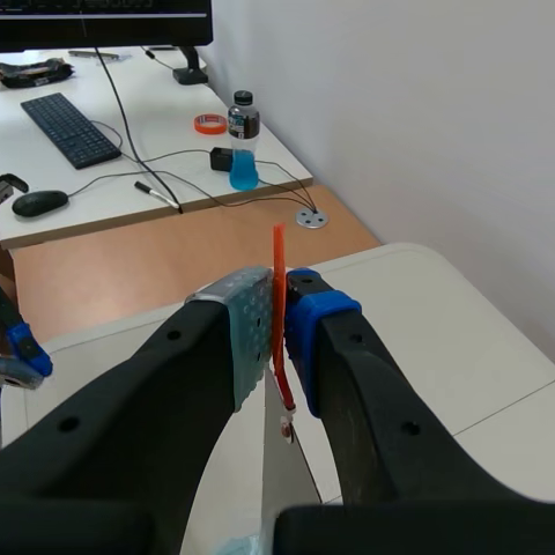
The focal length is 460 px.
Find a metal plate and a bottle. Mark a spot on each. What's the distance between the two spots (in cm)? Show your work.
Metal plate: pixel (313, 220), depth ≈ 101.6 cm
Bottle: pixel (242, 115), depth ≈ 94.1 cm
Difference in the image plane ≈ 25.8 cm
Depth difference = 101.6 - 94.1 = 7.5 cm
Distance = √(difference in the image plane² + depth difference²) = √(25.8² + 7.5²) = 26.9 cm
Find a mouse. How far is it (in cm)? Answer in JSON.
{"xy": [36, 202], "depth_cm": 91.3}
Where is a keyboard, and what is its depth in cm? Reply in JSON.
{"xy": [80, 141], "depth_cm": 111.0}
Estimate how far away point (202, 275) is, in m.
0.857
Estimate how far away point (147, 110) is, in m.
1.297
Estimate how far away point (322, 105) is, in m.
1.039
